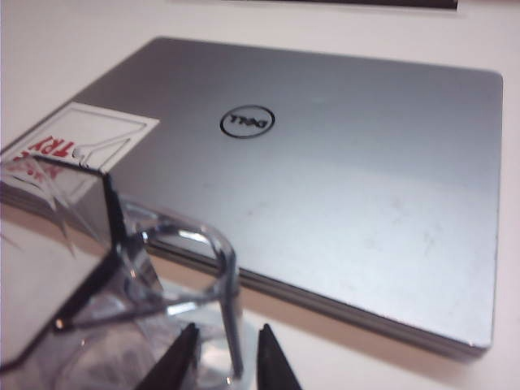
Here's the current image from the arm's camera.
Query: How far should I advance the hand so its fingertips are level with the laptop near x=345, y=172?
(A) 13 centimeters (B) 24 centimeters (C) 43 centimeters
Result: A
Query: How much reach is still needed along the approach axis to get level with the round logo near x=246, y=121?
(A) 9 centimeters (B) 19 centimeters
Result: B
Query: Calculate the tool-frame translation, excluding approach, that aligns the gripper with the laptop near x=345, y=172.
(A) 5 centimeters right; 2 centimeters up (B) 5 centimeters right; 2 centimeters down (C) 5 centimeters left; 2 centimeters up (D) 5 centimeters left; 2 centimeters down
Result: B
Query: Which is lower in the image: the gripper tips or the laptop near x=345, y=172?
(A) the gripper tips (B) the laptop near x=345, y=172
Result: A
